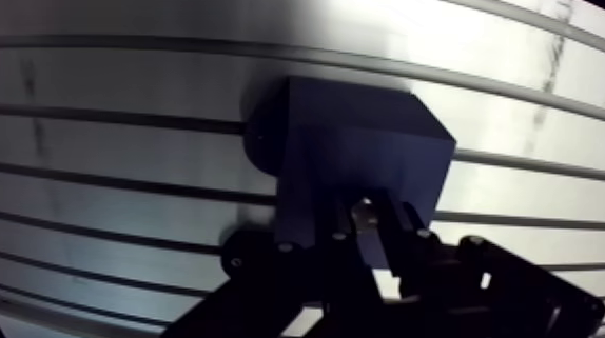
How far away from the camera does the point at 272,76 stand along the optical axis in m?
0.229

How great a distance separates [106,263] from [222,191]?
0.127 metres

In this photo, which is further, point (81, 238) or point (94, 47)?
point (81, 238)

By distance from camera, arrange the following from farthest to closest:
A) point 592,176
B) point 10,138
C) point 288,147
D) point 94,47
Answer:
point 592,176 → point 10,138 → point 94,47 → point 288,147

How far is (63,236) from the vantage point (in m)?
0.286

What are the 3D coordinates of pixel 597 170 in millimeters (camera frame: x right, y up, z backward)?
(245, -1, -271)

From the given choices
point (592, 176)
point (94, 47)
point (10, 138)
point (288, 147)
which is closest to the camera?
point (288, 147)

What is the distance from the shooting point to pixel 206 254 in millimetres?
294

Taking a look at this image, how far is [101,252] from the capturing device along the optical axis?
29.3 centimetres

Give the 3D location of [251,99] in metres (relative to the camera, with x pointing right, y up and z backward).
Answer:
(-0.030, 0.041, -0.235)

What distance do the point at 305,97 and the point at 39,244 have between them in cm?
26.5

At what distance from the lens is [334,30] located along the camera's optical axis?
0.215 m

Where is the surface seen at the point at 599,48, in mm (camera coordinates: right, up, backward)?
(210, 84, -220)

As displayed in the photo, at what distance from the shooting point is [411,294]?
132mm

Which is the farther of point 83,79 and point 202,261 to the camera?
point 202,261

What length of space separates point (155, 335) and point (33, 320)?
0.456ft

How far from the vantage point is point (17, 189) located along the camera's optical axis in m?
0.263

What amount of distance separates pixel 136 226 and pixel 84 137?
0.255 ft

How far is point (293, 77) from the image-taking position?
226 mm

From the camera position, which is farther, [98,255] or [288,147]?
[98,255]

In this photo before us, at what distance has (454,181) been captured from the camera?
0.266 m

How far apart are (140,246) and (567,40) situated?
34.1 centimetres

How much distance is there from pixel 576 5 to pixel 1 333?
627mm
